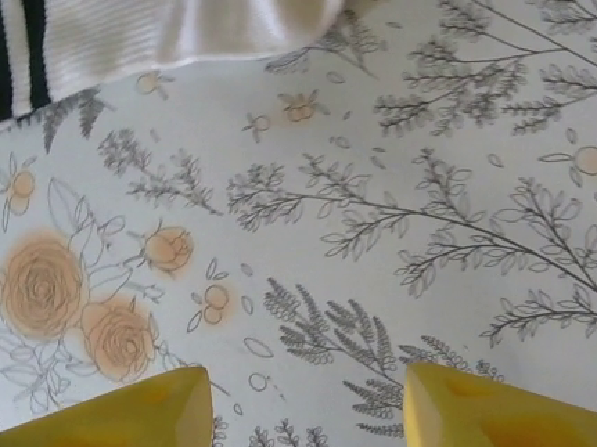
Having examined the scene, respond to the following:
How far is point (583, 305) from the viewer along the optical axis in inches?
6.39

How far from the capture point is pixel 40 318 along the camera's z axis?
21.4cm

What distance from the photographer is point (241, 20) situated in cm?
19.9

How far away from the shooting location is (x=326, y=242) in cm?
18.5

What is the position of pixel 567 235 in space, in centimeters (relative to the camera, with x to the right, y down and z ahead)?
(8.2, 0.4, 16.5)

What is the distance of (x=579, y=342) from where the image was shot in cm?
16.2

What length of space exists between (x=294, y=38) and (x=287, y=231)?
0.232ft

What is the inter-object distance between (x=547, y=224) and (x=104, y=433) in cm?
14.1

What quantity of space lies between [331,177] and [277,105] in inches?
1.32

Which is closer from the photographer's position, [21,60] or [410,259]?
[410,259]

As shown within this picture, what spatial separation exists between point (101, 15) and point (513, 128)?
0.165 metres

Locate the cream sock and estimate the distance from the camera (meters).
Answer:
(89, 20), 0.217 meters

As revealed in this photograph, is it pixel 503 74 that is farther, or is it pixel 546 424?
pixel 503 74

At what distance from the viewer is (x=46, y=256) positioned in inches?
8.49

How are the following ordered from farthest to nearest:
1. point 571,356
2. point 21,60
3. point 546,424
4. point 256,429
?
1. point 21,60
2. point 256,429
3. point 571,356
4. point 546,424

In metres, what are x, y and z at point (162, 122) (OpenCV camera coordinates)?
(-0.052, -0.039, 0.206)

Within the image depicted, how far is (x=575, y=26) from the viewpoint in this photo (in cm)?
16.8

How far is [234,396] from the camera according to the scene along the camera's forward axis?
190 mm
